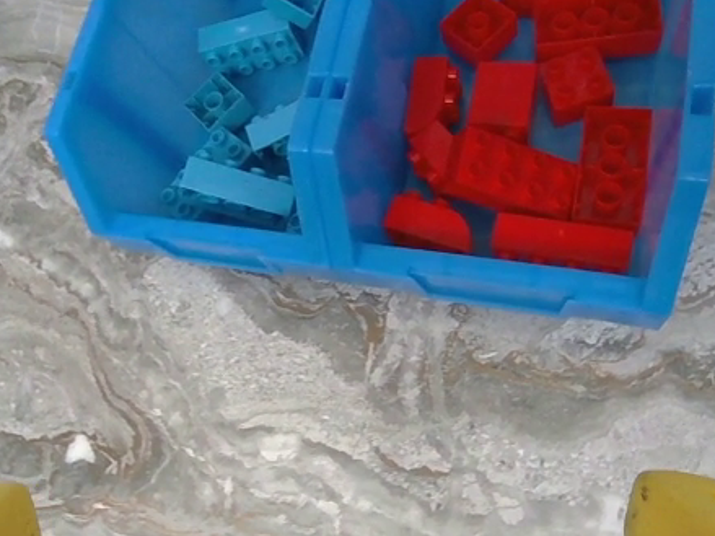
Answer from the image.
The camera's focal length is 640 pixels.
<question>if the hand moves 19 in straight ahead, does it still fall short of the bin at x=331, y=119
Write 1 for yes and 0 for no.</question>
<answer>0</answer>
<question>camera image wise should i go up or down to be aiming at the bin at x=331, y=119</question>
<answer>To aim directly at the bin at x=331, y=119, the end effector must shift, in its own camera frame, up.</answer>
